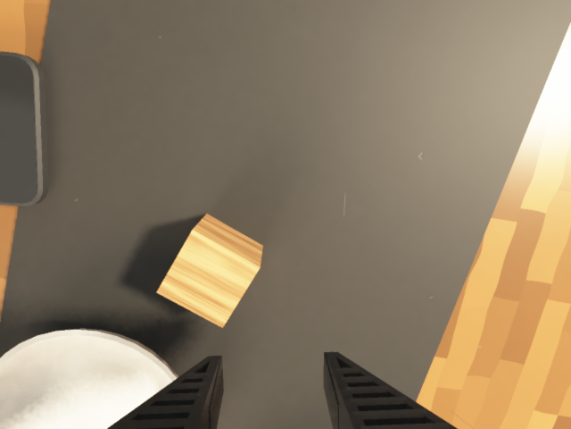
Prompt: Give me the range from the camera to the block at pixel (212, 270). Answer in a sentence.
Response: The depth is 0.179 m.

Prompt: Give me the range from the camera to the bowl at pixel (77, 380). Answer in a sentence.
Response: The depth is 0.225 m.

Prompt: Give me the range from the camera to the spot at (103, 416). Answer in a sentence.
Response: The depth is 0.230 m.

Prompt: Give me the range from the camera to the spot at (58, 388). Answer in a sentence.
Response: The depth is 0.225 m.

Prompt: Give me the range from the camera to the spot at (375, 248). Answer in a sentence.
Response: The depth is 0.216 m.

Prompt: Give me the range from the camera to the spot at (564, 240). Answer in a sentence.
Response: The depth is 0.220 m.

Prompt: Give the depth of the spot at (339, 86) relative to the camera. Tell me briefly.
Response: Close to 0.198 m.

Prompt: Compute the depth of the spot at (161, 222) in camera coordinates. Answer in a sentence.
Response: The camera is 0.211 m from the spot at (161, 222).

